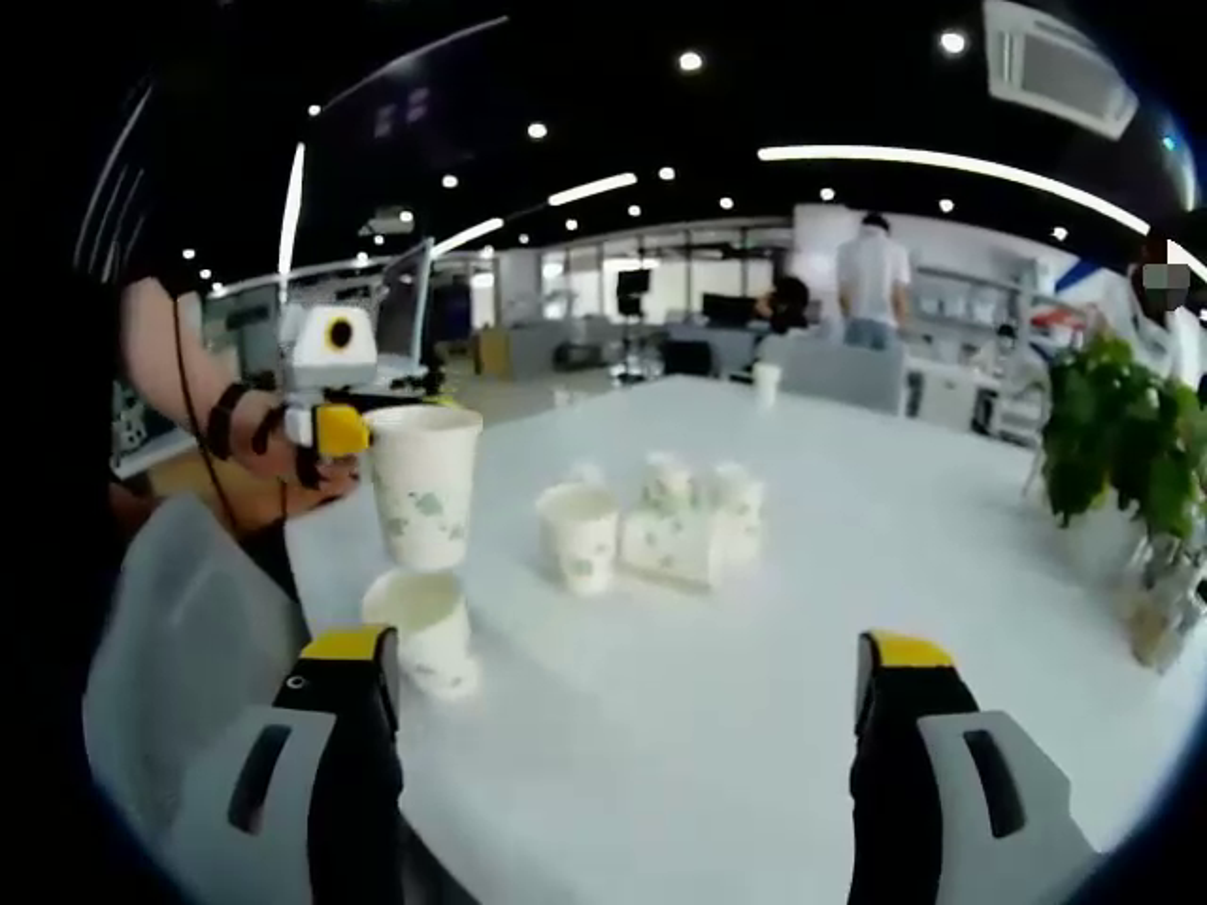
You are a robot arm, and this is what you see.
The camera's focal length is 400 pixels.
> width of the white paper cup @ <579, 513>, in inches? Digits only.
2.4
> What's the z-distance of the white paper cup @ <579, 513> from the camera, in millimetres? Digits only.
335
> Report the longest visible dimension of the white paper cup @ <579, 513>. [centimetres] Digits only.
9.8
